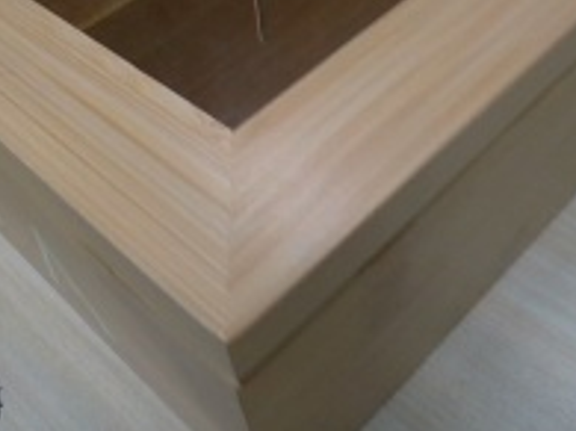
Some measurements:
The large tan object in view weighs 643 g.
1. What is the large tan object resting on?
It is resting on a pale, greyish surface with a faint wood grain.
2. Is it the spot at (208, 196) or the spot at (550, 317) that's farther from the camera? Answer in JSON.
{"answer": "spot at (550, 317)"}
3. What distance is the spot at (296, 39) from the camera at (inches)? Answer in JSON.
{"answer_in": 7.4}
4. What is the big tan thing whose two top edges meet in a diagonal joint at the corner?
It looks like a wooden box with a framed top edge.
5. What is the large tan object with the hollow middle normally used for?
Holding or storing things
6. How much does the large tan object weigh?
643 g
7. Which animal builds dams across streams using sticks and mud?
A beaver
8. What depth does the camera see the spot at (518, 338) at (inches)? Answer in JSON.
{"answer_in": 6.5}
